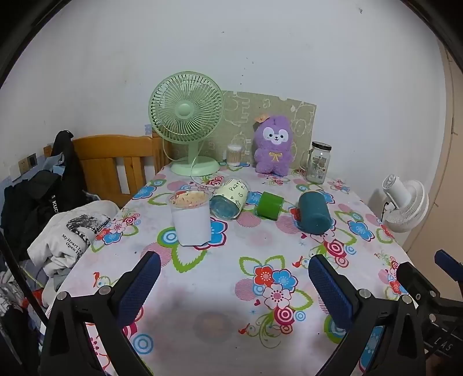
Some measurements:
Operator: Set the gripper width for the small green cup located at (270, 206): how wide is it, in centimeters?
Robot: 5.0 cm
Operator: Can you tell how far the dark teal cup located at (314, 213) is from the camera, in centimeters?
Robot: 32.2 cm
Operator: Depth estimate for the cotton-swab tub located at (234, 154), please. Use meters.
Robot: 0.645 m
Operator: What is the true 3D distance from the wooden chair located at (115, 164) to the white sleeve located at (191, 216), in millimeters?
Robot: 692 mm
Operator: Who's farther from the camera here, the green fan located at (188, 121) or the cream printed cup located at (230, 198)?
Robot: the green fan
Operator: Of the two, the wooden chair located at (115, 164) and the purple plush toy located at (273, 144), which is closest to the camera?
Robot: the purple plush toy
